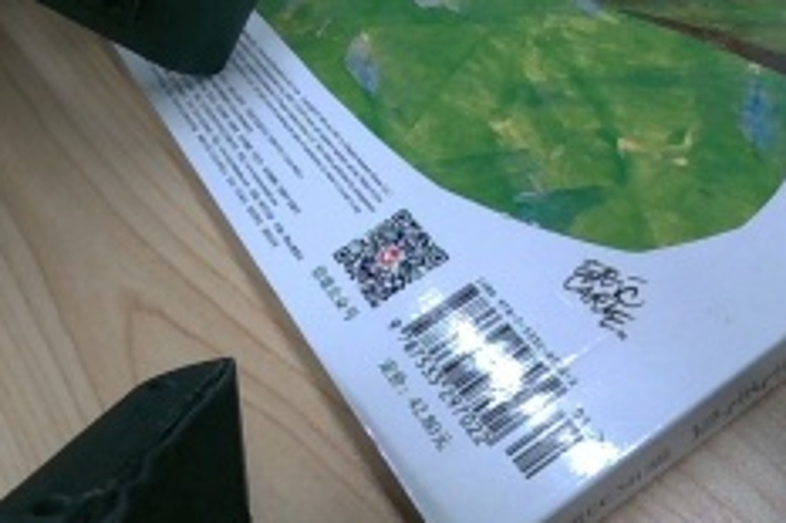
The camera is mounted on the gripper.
Is the strip of image to the left of the book narrower than the strip to its right?
A) no
B) yes
A
To crop the barcode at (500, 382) out of the photo while keeping the book, which edge should you trim from: bottom or top?
A) top
B) bottom
B
